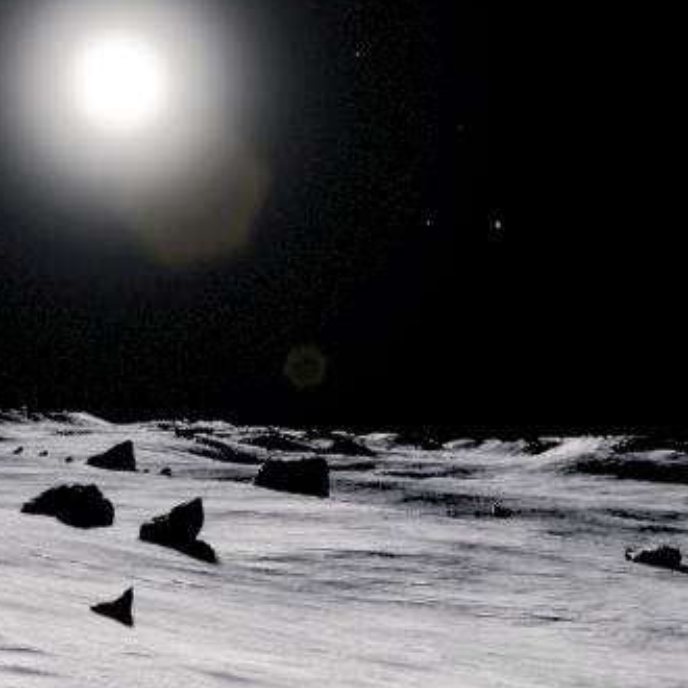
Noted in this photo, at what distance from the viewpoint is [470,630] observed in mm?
15989

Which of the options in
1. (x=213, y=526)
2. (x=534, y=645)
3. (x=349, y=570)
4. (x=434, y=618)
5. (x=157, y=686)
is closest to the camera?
(x=157, y=686)

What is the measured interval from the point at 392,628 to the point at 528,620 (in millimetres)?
6109

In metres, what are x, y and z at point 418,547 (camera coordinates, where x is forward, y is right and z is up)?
(35.28, 4.10, -11.53)

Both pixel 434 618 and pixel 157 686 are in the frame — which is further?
pixel 434 618

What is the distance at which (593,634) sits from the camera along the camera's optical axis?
17.5 meters

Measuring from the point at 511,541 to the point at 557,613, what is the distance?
24.5 m

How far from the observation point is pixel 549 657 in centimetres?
1349

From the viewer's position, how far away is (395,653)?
11.7 meters

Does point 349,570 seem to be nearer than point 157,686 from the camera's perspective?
No

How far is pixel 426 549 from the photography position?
34.7 meters

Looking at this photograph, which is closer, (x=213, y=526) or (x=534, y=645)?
(x=534, y=645)

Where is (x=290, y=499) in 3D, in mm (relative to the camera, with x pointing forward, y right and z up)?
(76314, -6165, -19027)

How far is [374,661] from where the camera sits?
1052 centimetres

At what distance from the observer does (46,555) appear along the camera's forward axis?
17.9 m

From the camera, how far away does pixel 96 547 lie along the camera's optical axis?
72.3 ft

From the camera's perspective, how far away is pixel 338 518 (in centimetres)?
5000

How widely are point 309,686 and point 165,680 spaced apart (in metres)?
1.93

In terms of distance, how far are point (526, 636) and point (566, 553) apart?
2627cm

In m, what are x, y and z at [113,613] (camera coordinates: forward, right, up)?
(10.54, -3.81, -4.57)

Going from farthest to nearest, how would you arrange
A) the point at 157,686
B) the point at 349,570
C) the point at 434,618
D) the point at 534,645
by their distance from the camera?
the point at 349,570 > the point at 434,618 > the point at 534,645 > the point at 157,686

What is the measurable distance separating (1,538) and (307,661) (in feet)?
45.2

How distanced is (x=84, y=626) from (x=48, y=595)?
293 cm
